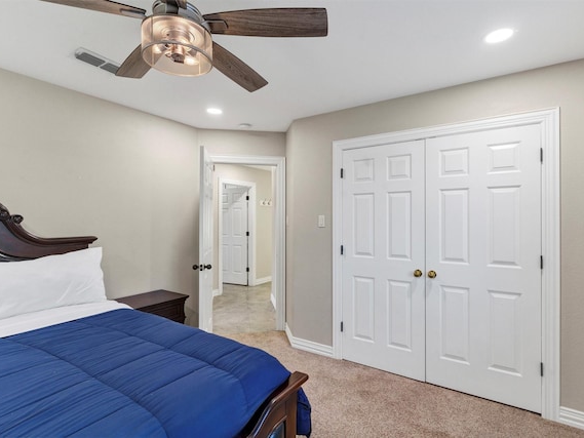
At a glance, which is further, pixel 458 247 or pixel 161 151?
pixel 161 151

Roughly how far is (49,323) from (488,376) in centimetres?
297

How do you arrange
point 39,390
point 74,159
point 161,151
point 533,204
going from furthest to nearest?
point 161,151 > point 74,159 > point 533,204 > point 39,390

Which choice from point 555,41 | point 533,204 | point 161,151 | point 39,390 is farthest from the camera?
point 161,151

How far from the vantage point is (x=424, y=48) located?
1.87 metres

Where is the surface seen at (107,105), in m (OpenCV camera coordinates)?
(-1.69, -1.04, 2.81)

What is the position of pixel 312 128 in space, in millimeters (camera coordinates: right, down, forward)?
(213, -933, 3133)

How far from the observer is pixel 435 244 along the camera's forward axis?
2.46 metres

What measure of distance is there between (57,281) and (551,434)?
337 cm

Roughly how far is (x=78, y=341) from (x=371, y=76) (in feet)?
8.01

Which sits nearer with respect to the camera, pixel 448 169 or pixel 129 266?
pixel 448 169

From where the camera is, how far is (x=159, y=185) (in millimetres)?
3232

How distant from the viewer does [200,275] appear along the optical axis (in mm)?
2978

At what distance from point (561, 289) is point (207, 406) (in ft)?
7.59

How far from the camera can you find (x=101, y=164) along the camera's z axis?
2775 mm

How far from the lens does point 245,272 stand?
6140 mm

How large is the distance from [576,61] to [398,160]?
1270 millimetres

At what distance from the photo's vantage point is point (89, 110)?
2.69 meters

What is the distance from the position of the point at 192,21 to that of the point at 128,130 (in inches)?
82.7

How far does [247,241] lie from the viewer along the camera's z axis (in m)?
6.12

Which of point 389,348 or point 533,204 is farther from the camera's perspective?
point 389,348

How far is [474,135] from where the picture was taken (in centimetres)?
230

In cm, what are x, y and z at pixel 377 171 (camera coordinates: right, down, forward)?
(77, -43, 274)
